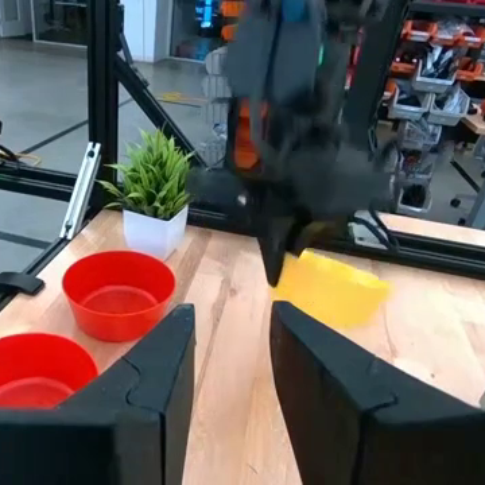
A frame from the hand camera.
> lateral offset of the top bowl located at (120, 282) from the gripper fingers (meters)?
0.090 m to the left.
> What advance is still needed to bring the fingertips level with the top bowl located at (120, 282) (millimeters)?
375 mm.
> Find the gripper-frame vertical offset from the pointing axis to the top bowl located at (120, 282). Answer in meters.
0.169 m down.
